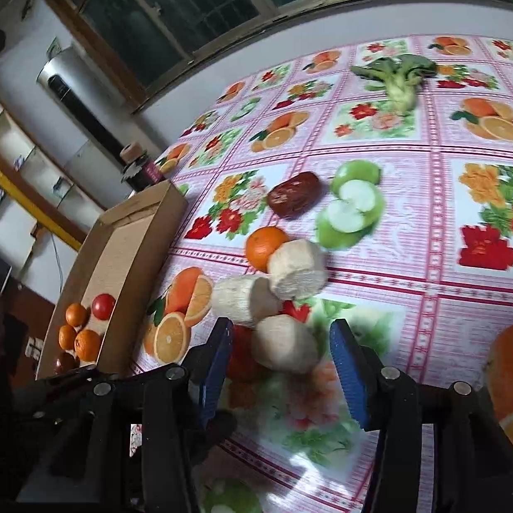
Is the sign of range_to(the pale chunk seen at 285,345) minus range_to(the dark bottle seen at 139,172) negative or positive? Answer: negative
Panning which way, left or right, would bring the dark bottle seen at 139,172 through the centre of the view before it exits? Answer: left
On a centred gripper, which side is a bumper pad against the dark bottle seen at 139,172 least needed, left or right? Answer: right
Suppose a radar at the camera lens pinged once. Would the echo off the dark bottle seen at 139,172 arrive before the echo off the pale chunk seen at 285,345? Answer: no
